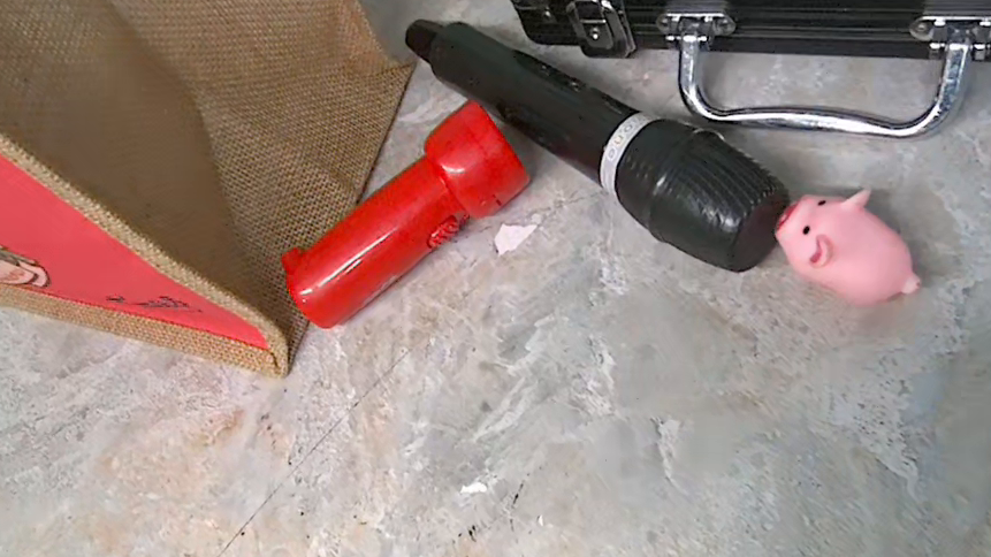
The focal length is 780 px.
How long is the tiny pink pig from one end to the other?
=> It measures roughly 4.3 centimeters.
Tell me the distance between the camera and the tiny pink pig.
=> 27.4 centimeters or so.
